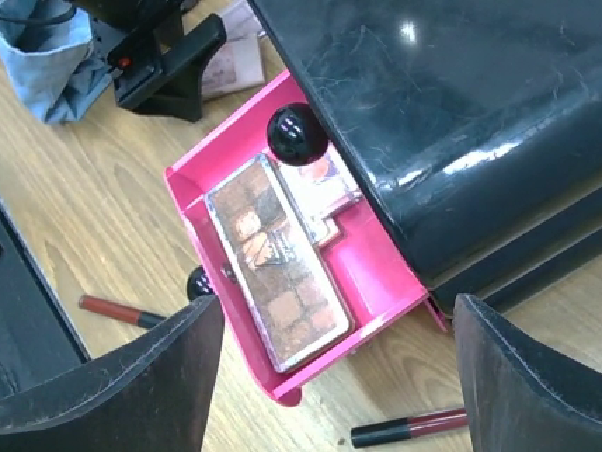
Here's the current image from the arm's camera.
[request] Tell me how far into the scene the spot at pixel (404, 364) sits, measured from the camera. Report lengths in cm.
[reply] Approximately 35.9 cm.
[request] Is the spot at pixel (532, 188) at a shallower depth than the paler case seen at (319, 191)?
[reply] yep
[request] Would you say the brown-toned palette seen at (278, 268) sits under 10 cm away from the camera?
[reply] nope
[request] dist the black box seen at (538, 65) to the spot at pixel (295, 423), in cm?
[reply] 27.8 cm or so.
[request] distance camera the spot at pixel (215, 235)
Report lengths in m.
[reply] Estimated at 0.351 m.
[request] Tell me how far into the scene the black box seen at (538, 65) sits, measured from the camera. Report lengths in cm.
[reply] I'd say 19.8 cm.
